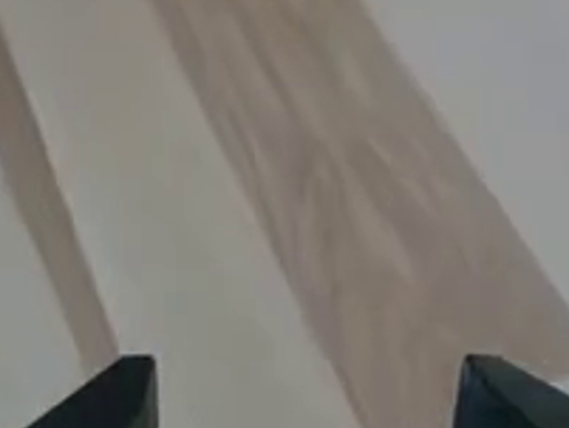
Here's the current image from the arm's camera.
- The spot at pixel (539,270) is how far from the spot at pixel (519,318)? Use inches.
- 0.4 inches
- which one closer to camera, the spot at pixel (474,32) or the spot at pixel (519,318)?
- the spot at pixel (519,318)
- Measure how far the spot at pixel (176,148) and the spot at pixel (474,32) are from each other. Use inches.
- 3.0 inches
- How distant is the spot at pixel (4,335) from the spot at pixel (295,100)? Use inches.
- 3.7 inches
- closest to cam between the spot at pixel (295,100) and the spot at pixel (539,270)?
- the spot at pixel (539,270)
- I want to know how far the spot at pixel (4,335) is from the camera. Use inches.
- 9.0 inches
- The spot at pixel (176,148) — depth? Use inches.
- 9.0 inches
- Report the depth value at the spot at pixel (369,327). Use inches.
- 7.5 inches
